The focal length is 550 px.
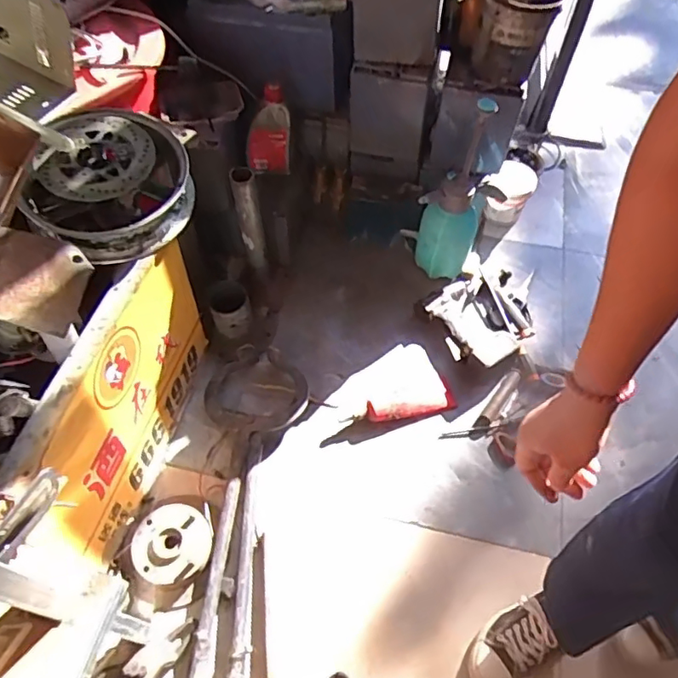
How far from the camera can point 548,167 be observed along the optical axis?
1618 mm

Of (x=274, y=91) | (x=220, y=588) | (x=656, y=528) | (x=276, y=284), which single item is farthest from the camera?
(x=276, y=284)

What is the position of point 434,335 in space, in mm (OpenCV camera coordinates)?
(221, -9, 1274)

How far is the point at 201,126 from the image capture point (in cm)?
110.2

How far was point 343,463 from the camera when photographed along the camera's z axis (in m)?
1.128

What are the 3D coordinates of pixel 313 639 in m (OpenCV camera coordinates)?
(-0.042, 0.505, 0.927)

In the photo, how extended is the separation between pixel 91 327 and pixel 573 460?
63.8cm

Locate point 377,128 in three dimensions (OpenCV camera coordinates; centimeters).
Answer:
(8.9, -48.2, 126.1)

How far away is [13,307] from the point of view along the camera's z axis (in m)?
0.609

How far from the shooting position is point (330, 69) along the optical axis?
1.166m

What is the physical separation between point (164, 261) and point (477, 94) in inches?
28.50

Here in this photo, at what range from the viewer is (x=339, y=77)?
119.1cm

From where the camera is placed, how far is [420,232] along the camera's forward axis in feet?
4.376

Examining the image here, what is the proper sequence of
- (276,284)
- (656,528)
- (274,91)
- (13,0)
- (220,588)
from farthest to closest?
1. (276,284)
2. (274,91)
3. (220,588)
4. (13,0)
5. (656,528)

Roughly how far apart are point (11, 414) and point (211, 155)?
2.080 feet

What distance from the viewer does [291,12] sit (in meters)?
1.058

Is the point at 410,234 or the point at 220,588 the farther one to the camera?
the point at 410,234

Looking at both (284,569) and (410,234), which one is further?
(410,234)

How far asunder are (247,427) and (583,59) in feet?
5.726

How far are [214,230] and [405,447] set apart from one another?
25.09 inches

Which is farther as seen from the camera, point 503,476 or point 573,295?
point 573,295

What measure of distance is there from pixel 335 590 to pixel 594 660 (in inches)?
17.75

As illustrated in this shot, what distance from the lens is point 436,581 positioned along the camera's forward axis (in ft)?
3.313
